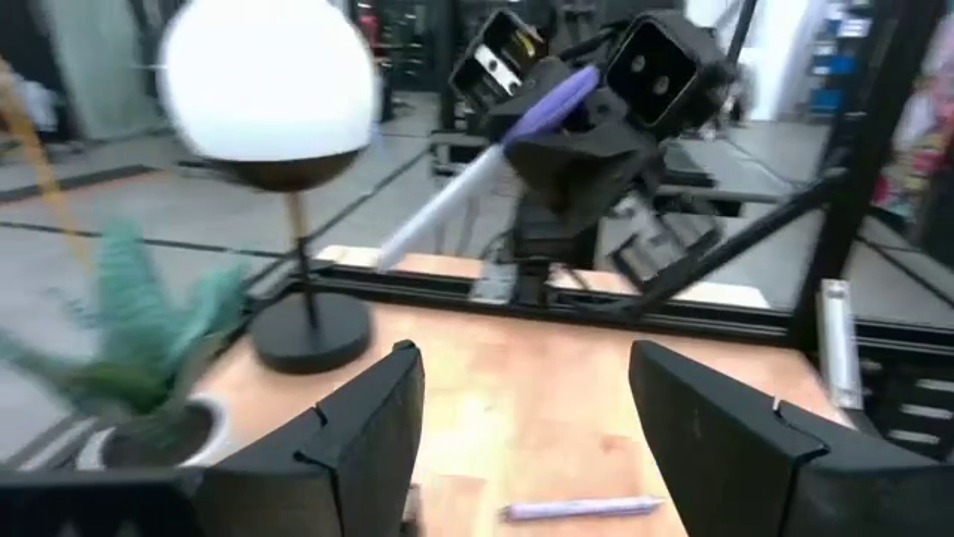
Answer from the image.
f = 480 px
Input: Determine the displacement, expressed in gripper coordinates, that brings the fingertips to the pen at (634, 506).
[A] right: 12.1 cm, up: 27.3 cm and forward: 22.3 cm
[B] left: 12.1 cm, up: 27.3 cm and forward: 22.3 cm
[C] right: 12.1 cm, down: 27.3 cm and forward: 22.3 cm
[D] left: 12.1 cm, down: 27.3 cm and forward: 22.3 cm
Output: [C] right: 12.1 cm, down: 27.3 cm and forward: 22.3 cm
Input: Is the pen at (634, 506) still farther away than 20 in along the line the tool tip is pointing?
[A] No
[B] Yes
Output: [A] No
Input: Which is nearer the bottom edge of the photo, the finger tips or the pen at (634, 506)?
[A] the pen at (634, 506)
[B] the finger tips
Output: [A] the pen at (634, 506)
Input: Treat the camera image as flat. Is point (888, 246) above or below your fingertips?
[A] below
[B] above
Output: [B] above
